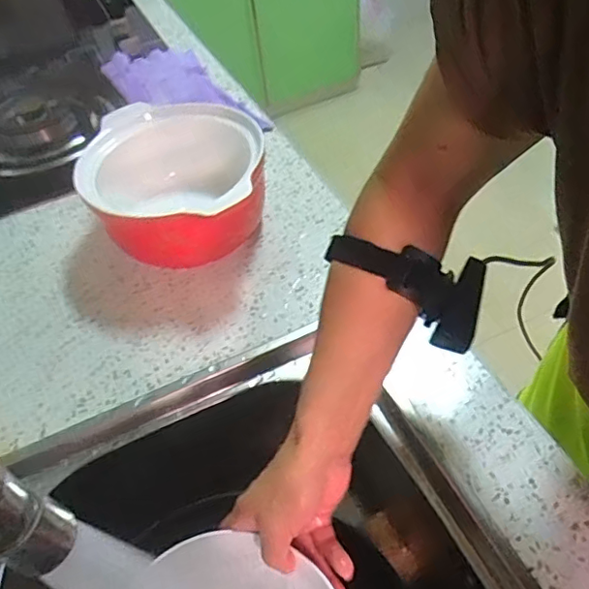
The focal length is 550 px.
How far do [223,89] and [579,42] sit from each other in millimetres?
772

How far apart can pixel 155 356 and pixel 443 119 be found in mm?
373

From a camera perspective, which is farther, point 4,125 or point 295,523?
point 4,125

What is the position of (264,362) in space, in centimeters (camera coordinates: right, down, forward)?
(-3.0, 6.9, 55.0)

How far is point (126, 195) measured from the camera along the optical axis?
71.1 centimetres

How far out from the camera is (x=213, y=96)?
91.3cm

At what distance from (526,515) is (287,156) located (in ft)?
1.799

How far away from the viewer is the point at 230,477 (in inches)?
21.95

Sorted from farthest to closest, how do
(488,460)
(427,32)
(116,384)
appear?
1. (427,32)
2. (116,384)
3. (488,460)

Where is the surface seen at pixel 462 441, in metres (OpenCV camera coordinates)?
(0.146, 0.127, 0.473)

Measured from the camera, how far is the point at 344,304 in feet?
1.280

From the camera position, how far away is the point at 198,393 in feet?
1.752

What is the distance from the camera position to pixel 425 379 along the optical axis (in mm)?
510

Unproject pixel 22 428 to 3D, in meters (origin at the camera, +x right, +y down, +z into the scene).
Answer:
(-0.260, 0.129, 0.523)

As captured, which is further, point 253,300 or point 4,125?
point 4,125

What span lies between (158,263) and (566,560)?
1.595 feet

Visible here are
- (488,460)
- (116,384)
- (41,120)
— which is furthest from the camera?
(41,120)

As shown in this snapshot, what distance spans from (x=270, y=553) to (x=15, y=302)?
429mm

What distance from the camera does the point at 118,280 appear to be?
2.107 feet

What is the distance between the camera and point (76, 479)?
0.503m

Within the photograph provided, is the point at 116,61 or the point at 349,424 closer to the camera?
the point at 349,424

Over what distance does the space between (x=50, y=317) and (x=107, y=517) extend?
0.758ft

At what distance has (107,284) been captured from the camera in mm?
642
